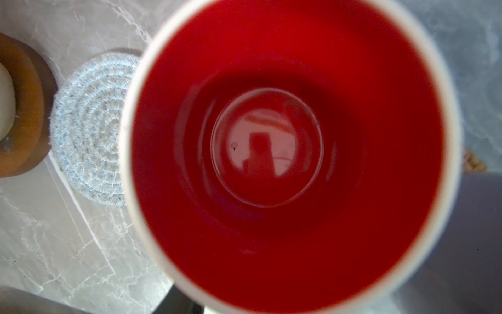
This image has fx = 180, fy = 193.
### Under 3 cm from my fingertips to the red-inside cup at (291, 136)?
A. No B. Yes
A

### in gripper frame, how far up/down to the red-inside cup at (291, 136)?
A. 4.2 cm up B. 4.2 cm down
A

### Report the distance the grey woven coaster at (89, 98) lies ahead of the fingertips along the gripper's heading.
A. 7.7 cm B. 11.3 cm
A

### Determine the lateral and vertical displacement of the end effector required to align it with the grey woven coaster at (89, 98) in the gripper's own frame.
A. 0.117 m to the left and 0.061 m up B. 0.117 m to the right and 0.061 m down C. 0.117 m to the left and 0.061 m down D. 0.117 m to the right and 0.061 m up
A

